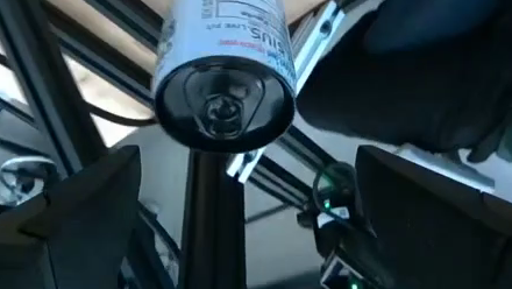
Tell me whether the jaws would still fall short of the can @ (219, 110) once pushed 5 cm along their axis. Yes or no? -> no
